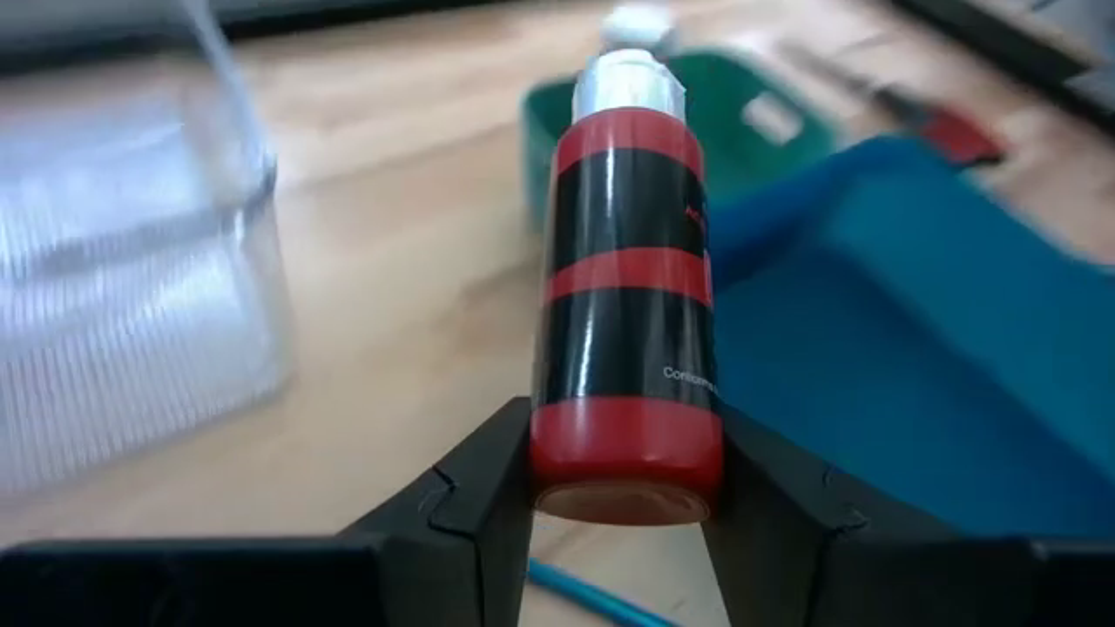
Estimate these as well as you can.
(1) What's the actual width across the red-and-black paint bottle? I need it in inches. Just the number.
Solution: 1.1
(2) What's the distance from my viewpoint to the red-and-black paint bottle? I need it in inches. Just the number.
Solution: 3.1
